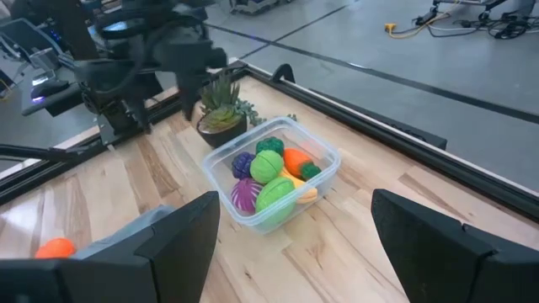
How far am I from the round green toy vegetable near x=272, y=143, measured at the fingertips?
Answer: about 34.9 centimetres
Forward gap along the tool axis between gripper tips and the spiky green potted plant?
Answer: about 39.8 centimetres
Need the left-right offset of the spiky green potted plant wrt the fingertips.
Answer: 10.2 centimetres to the left
